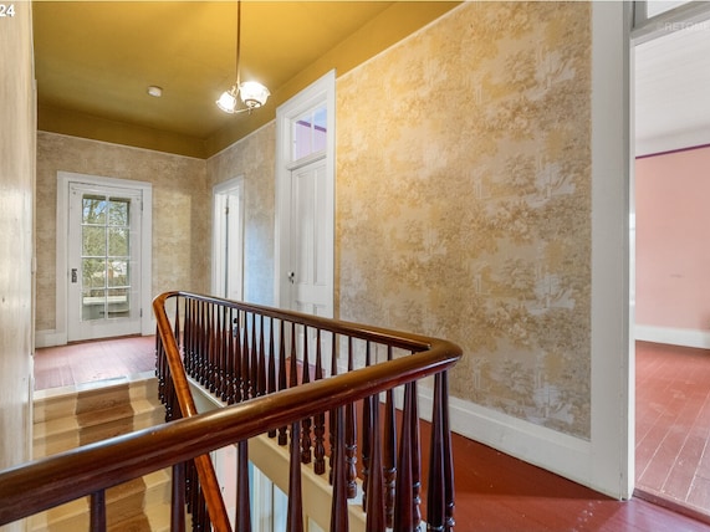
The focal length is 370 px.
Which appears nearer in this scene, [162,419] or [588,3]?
[588,3]

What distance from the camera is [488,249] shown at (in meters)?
2.23

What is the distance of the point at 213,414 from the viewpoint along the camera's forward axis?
0.73 m

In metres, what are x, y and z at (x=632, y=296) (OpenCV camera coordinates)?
(1.29, 0.14, 1.70)

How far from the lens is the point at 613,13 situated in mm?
1710

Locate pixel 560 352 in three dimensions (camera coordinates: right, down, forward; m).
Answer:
(1.08, 0.45, 1.92)

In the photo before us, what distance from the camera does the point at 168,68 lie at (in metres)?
3.81

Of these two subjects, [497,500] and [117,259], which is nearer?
[497,500]

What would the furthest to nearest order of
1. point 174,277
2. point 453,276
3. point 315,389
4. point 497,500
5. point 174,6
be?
point 174,277 → point 174,6 → point 453,276 → point 497,500 → point 315,389

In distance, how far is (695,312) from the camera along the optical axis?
5011 mm

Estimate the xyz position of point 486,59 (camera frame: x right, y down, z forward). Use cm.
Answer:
(81, -127, 224)

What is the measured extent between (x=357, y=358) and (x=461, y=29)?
2.54m

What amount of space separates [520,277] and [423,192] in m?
0.91

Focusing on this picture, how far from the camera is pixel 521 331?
6.79 ft

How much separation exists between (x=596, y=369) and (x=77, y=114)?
638 centimetres

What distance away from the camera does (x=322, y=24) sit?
3.06 m

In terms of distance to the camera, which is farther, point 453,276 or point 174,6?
point 174,6

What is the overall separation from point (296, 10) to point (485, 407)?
10.5ft

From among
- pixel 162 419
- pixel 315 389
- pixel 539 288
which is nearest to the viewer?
pixel 315 389

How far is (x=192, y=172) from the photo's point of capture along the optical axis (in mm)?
5874

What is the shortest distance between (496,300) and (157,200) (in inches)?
207

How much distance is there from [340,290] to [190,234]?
3638 mm

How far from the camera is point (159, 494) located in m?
2.95
